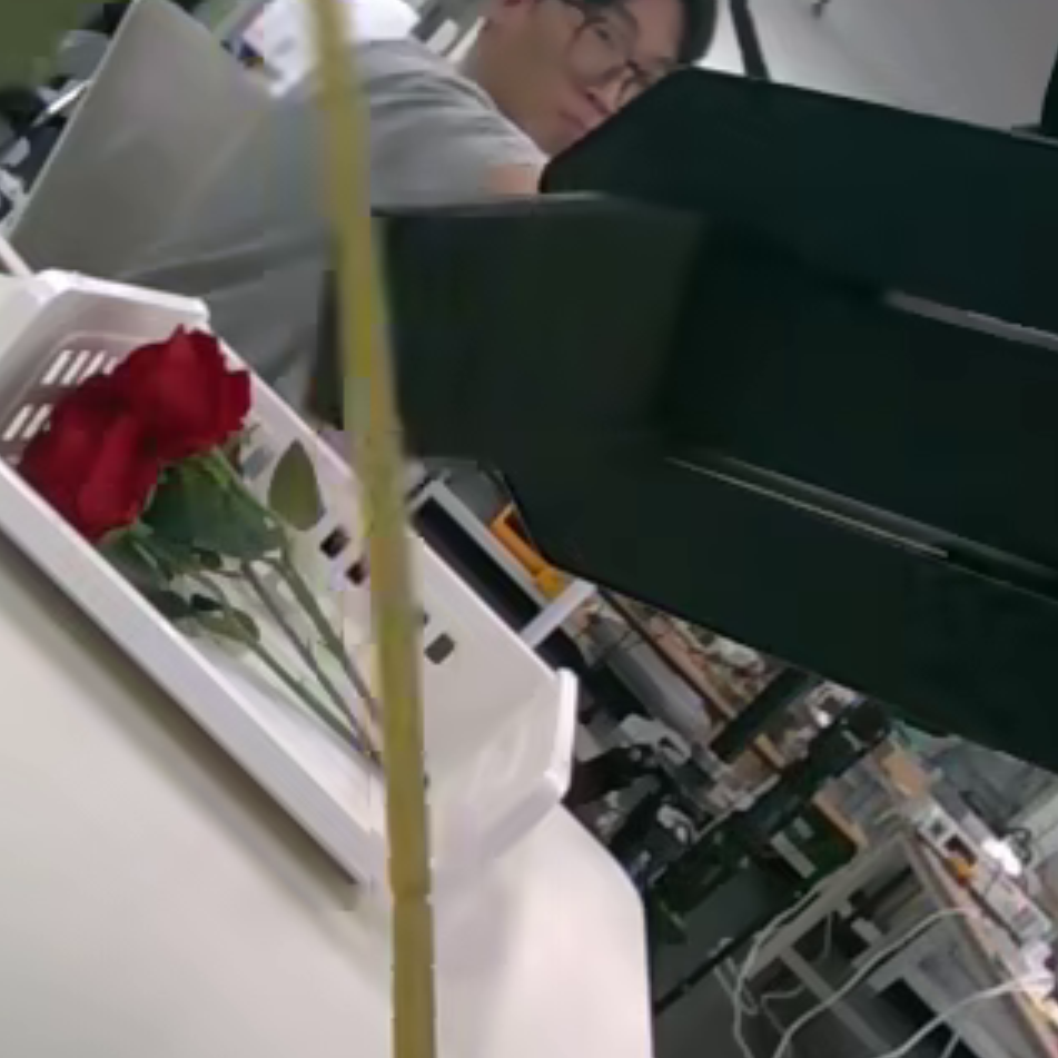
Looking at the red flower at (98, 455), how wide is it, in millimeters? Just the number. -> 59
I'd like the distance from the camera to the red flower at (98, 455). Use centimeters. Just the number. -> 67.0
